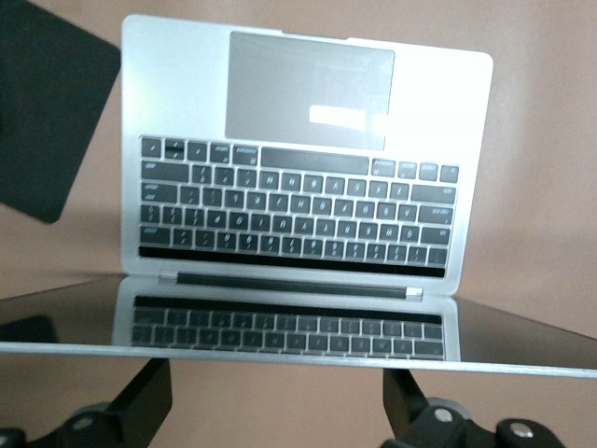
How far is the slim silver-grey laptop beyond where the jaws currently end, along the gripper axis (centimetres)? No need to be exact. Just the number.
15

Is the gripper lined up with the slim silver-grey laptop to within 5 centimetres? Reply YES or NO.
NO

